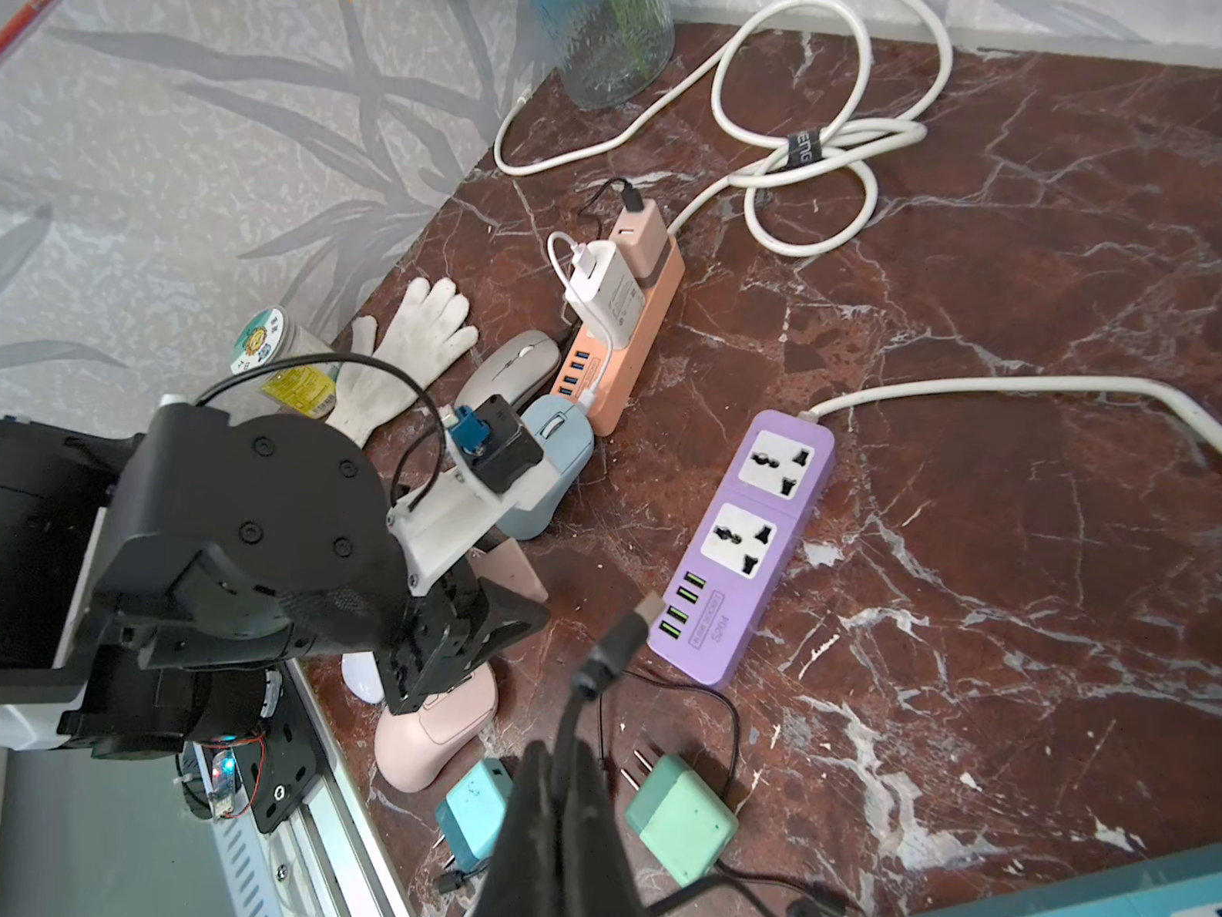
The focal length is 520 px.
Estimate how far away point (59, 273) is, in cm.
48.3
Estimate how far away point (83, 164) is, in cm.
45.8
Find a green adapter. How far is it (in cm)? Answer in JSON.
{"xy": [681, 820], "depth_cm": 27.4}
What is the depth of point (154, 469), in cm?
14.5
